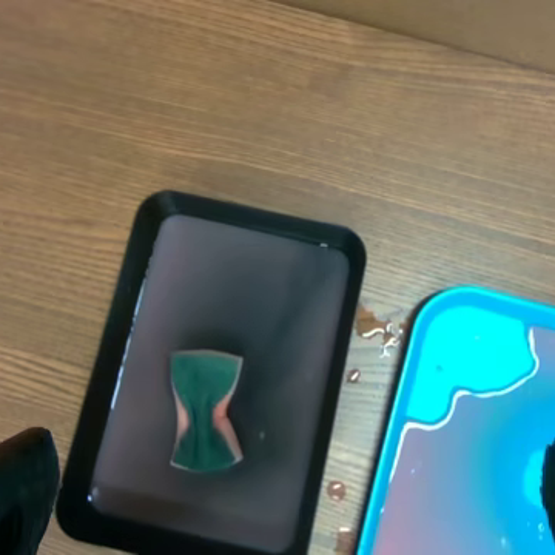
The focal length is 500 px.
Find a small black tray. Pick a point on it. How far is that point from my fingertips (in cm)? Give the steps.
Where the fingertips would meet: at (295, 456), depth ≈ 9.5 cm
Small black tray: at (99, 526), depth ≈ 38.9 cm
Forward = object depth - fingertip depth = 38.9 - 9.5 = 29.4 cm
Right of the fingertips ≈ -15.7 cm
Down from the fingertips ≈ 16.0 cm
Straight-line distance = sqrt(forward^2 + right^2 + down^2) = sqrt(29.4^2 + (-15.7)^2 + 16.0^2) = 37.0 cm
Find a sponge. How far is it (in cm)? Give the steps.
Location: (204, 370)
Opposite edges: (205, 350), (207, 470)
Size in pixels = sqrt((207 - 205)^2 + (470 - 350)^2) = 120 px
True size ≈ 9.1 cm
Depth = focal length * true size / size in pixels = 500 * 9.1 / 120 = 37.9 cm
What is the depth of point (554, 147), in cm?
45.6
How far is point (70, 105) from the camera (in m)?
0.460
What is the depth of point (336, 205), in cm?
44.5
